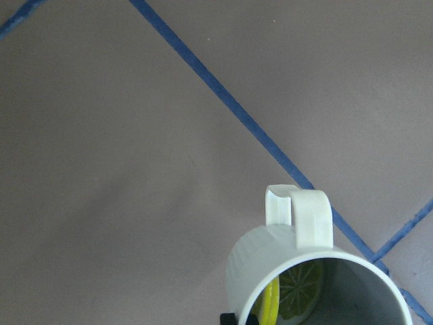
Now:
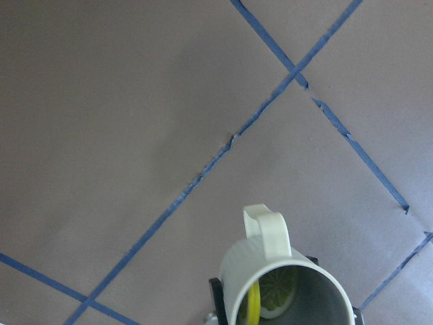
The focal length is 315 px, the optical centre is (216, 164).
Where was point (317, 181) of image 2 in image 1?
out of view
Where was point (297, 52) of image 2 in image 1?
[368, 228]
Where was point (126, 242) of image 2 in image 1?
out of view
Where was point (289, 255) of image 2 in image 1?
moved
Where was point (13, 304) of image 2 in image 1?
out of view
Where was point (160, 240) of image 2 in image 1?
out of view
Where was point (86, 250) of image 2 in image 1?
out of view
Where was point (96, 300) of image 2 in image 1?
out of view
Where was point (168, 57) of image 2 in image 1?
[218, 234]
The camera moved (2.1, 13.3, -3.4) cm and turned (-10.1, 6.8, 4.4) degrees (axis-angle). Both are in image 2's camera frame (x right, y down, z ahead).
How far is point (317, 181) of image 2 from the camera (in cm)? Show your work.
Same point in image 1: out of view, so can't triangulate
Depth ≈ 45.0 cm
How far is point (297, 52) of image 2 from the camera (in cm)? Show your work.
Same point in image 1: (368, 228)
Lens distortion: small
With the camera's turn undone = (368, 228) rotated by (10.1, -6.8, -4.4) degrees = (324, 160)
Shift in y = 160 − 52 = 108 px
Pixels from centre = 160 − 164 = -4 px
Depth = (focal length × move down − pixels from centre × move ahead) ÷ shift = (315 × 13.3 − (-4) × (-3.4)) ÷ 108 = (4189.5 − 13.6) ÷ 108 = 4175.9 ÷ 108 = 38.7 cm
